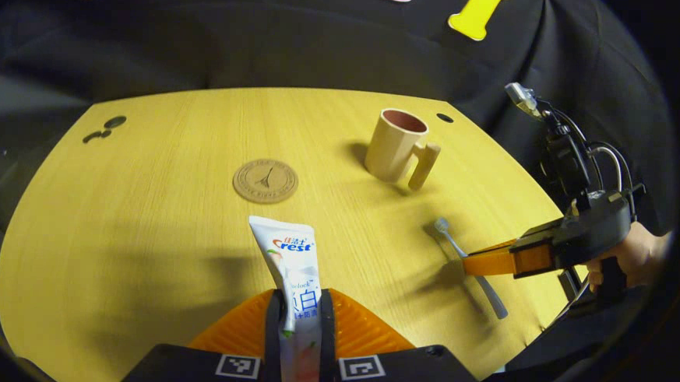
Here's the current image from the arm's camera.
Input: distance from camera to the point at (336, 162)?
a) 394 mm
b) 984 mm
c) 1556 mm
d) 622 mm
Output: a) 394 mm
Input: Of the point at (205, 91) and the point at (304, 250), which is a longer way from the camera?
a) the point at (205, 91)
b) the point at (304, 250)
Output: a) the point at (205, 91)
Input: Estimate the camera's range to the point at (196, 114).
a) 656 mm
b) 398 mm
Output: b) 398 mm
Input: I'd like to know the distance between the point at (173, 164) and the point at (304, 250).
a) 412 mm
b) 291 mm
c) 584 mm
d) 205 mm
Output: b) 291 mm
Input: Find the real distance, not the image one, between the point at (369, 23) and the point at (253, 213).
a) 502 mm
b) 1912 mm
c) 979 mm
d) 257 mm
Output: a) 502 mm
